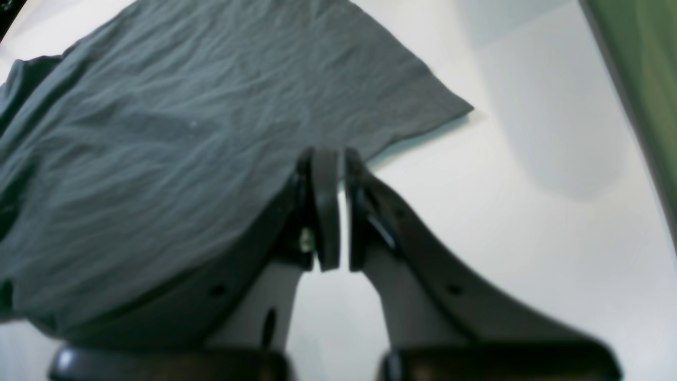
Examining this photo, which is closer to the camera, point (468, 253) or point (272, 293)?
point (272, 293)

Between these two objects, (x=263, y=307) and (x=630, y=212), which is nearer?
(x=263, y=307)

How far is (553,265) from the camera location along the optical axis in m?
0.191

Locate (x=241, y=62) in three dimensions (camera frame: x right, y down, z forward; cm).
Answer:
(-10.9, -14.2, 32.1)

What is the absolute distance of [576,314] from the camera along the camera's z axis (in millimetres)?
177

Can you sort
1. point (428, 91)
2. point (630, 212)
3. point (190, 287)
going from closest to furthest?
point (190, 287)
point (630, 212)
point (428, 91)

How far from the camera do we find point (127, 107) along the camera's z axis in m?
0.326

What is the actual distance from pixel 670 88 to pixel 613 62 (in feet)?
0.147

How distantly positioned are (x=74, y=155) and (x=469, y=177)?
1.326ft

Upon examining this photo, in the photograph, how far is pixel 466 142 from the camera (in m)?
0.243

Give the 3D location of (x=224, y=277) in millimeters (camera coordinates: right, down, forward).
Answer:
(-24, 18, 61)

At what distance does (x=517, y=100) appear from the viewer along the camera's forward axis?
0.819 ft

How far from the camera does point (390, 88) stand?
27.6 centimetres

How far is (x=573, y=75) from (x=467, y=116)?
9.6 centimetres

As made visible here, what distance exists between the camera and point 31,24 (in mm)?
485

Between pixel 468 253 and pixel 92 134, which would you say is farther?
pixel 92 134

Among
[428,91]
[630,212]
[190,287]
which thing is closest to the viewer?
[190,287]

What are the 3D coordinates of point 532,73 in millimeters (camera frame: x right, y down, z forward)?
(173, -105, 258)

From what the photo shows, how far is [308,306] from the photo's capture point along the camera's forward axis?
0.700 ft

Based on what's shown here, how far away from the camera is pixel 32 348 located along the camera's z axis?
24.6 centimetres

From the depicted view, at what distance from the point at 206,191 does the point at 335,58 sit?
183 millimetres

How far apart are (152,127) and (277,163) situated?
6.26 inches

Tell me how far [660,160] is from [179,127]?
0.412 m
